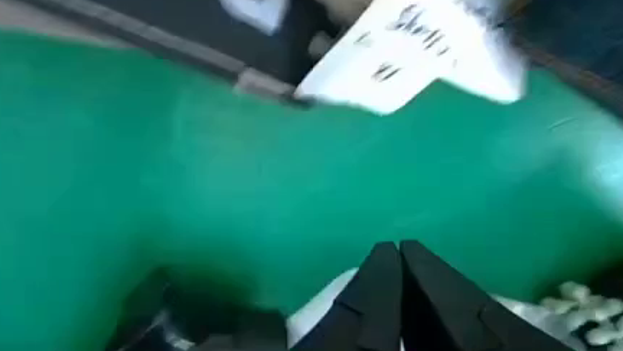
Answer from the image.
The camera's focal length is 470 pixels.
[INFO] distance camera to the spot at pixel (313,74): 116 millimetres.
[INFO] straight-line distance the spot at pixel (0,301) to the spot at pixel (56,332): 23 millimetres.
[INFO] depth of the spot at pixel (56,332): 173 millimetres.
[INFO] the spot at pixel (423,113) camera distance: 163 millimetres.
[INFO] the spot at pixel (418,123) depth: 165 millimetres.
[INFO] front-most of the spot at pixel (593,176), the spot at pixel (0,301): The spot at pixel (0,301).
